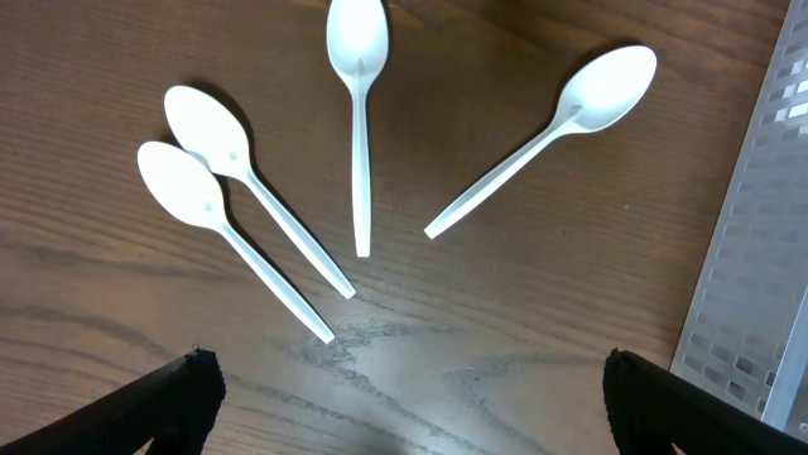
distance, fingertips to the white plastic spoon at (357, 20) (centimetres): 21.9
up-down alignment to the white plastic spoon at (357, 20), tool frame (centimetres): up 7.6
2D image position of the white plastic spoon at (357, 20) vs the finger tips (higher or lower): higher
